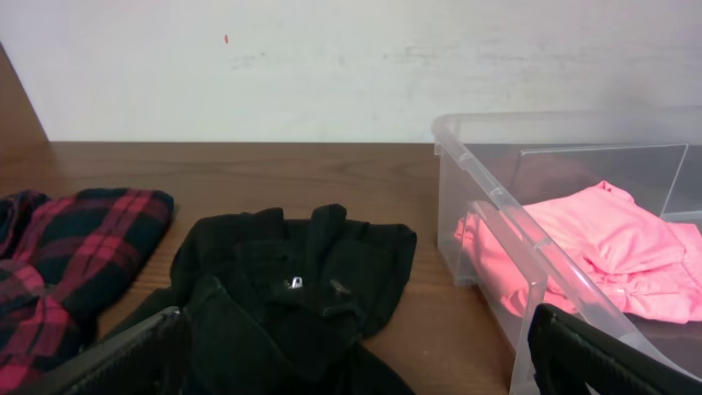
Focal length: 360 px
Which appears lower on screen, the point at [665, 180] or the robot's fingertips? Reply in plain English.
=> In the picture, the robot's fingertips appear lower than the point at [665, 180].
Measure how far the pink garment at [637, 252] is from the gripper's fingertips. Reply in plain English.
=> Measured from the fingertips, the pink garment at [637, 252] is 28.4 cm away.
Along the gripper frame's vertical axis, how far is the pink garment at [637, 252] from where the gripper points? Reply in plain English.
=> For the arm to point straight at the pink garment at [637, 252], its up/down shift in gripper coordinates is 8.6 cm down.
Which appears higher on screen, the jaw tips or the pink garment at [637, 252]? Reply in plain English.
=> In the photo, the pink garment at [637, 252] appears higher than the jaw tips.
